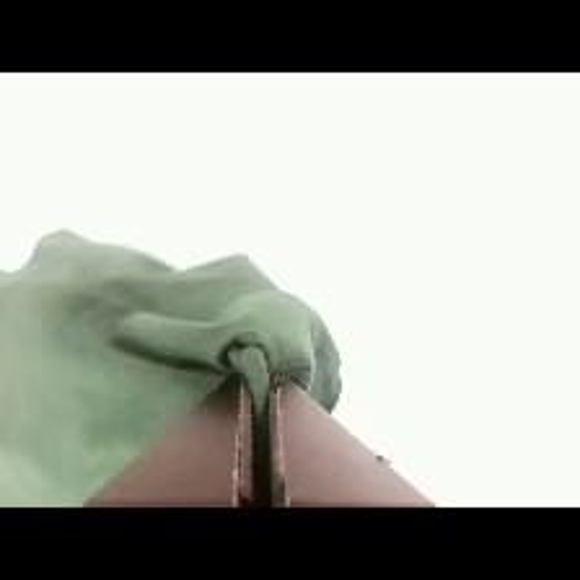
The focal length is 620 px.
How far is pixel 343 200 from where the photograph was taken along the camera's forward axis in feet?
1.46

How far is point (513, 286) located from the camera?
0.46 meters

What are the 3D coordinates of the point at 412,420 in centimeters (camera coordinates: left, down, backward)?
(-10.3, 8.8, -45.1)

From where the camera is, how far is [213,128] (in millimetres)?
433

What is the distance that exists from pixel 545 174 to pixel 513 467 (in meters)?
0.22

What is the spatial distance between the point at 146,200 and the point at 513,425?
0.31 m

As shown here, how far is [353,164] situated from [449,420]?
0.20 meters

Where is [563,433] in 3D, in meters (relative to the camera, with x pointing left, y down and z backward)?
(-0.217, 0.099, -0.460)

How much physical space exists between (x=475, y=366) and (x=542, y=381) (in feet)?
0.17

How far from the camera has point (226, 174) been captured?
43.9 cm

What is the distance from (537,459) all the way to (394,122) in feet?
0.88

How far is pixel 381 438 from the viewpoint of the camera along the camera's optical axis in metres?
0.45

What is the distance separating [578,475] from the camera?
46.1 centimetres

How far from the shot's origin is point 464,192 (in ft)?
1.48

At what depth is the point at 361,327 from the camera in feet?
1.47

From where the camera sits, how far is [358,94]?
0.44m

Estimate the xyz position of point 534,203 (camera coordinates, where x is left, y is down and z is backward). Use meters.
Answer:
(-0.194, -0.071, -0.456)

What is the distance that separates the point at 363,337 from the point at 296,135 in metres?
0.15
